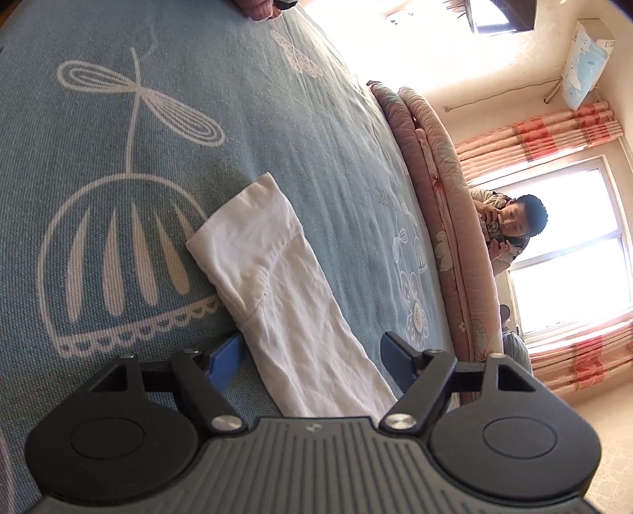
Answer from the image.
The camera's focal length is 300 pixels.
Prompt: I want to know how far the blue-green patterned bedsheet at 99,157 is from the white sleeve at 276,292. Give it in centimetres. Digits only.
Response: 13.0

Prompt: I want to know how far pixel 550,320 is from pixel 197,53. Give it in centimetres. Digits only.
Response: 292.5

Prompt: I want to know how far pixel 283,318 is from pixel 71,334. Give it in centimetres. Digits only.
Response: 12.6

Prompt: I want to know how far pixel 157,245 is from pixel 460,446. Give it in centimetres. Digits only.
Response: 13.6

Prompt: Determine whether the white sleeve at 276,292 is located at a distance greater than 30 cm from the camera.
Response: no

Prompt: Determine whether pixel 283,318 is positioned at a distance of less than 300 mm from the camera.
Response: yes

